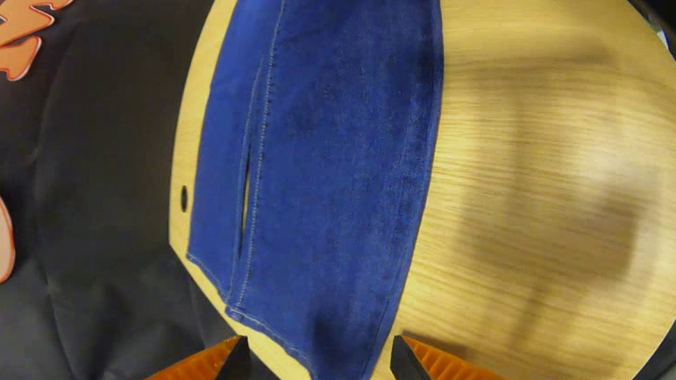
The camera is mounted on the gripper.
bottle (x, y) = no bottle visible
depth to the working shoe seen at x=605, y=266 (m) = no working shoe in view
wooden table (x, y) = x=548, y=165
